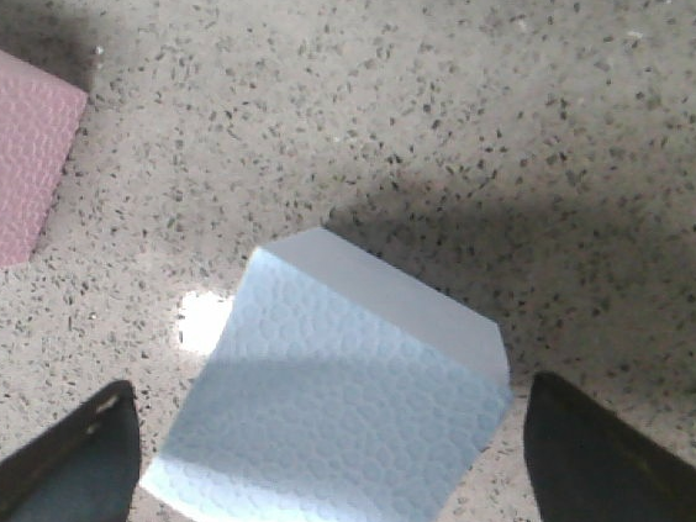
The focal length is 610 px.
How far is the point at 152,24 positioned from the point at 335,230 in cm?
8.3

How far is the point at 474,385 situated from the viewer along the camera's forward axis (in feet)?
0.382

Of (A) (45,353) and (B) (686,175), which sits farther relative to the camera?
(A) (45,353)

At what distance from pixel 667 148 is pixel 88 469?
0.156 m

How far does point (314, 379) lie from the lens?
0.122 meters

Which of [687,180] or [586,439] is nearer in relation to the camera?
[586,439]

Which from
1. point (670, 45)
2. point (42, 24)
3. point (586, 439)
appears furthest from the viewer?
point (42, 24)

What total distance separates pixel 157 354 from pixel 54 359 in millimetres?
37

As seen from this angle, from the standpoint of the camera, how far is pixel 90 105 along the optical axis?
189 mm

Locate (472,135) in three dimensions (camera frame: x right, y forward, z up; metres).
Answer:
(0.035, 0.171, 0.035)

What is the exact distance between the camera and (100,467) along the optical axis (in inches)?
3.62

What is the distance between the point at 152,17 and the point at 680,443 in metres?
0.196

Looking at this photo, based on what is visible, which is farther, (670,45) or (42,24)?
(42,24)

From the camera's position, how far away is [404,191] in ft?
0.577

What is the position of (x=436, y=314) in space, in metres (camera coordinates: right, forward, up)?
(0.021, 0.146, -0.013)

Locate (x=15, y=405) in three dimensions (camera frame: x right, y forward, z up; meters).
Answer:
(-0.114, 0.207, -0.049)

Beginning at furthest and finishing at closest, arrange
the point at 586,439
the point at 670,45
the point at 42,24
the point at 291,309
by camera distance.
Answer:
the point at 42,24 → the point at 670,45 → the point at 291,309 → the point at 586,439

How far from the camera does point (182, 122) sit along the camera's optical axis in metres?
0.186

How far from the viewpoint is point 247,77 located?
0.593 ft

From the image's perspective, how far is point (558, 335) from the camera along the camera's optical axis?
0.174 metres

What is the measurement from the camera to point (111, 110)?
189 mm

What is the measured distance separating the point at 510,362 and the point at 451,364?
66 mm

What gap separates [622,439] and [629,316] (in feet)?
0.304
